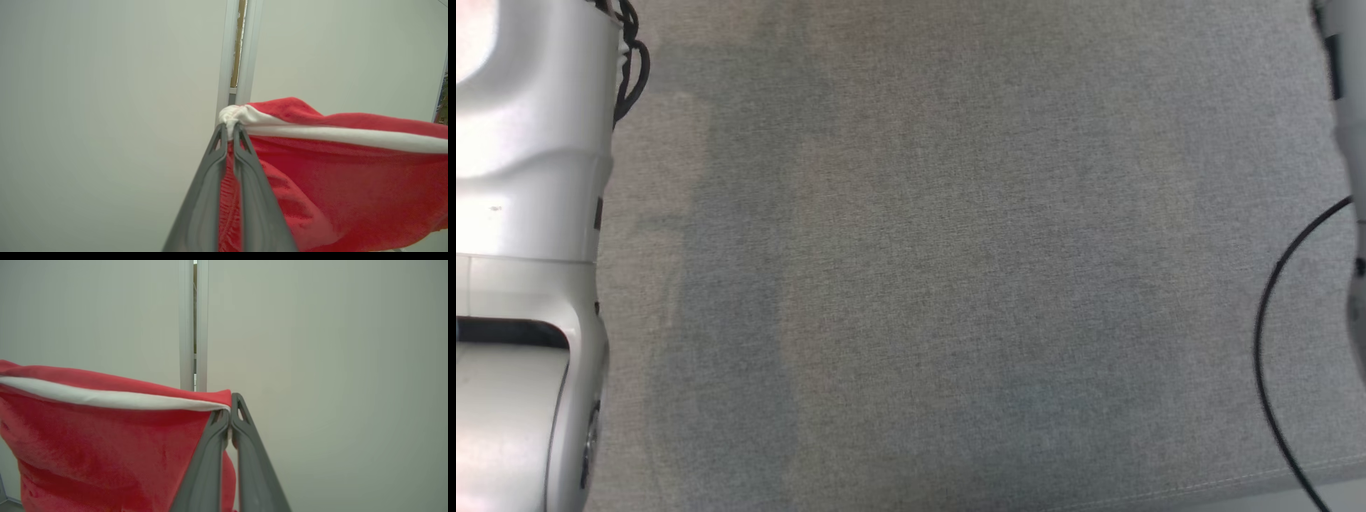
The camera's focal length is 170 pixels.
Q: What's the range from the camera to point column 356, row 57 in m?
A: roughly 0.44 m
Q: What's the range from the camera to point column 347, row 94 in m?
A: roughly 0.45 m
Q: What's the range from the camera to the pale wall located at column 104, row 104 in m?
A: roughly 0.37 m
Q: What's the range from the camera to point column 138, row 14 in m?
A: roughly 0.32 m
Q: What's the range from the camera to point column 103, row 62 in m?
A: roughly 0.34 m
Q: What's the range from the camera to the vertical metal joint located at column 238, row 52 in m?
A: roughly 0.37 m
